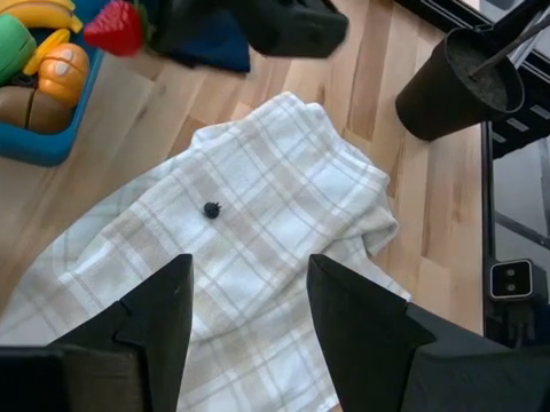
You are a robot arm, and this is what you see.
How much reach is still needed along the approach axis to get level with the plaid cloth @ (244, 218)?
8.8 inches
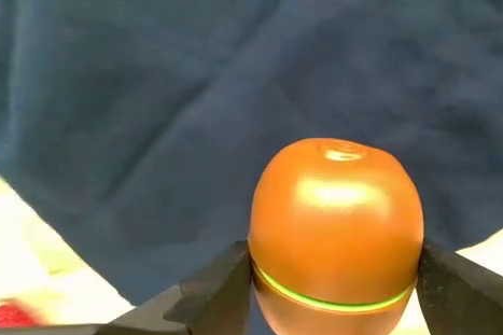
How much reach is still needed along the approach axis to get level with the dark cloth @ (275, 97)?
1.6 inches
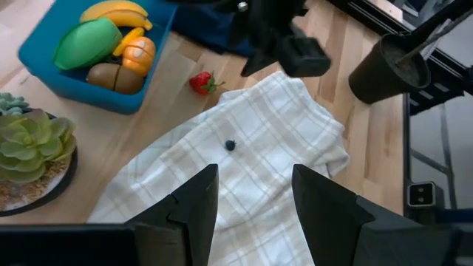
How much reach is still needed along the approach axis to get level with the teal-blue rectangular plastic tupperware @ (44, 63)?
7.4 inches
